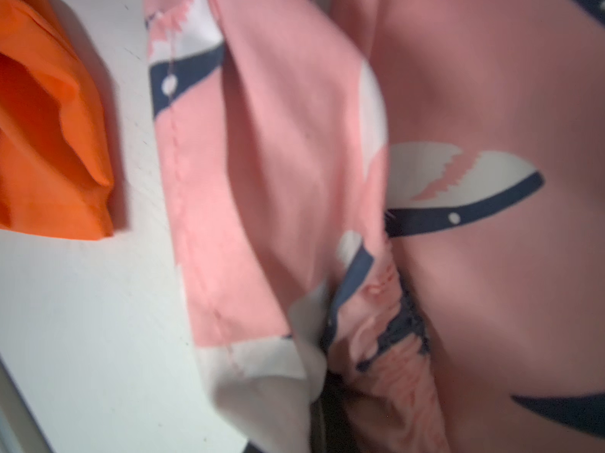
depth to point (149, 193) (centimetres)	13
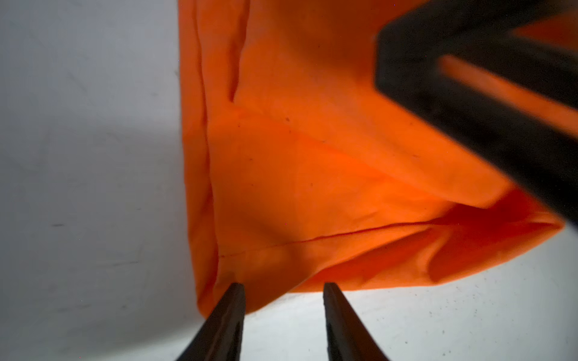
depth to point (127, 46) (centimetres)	9
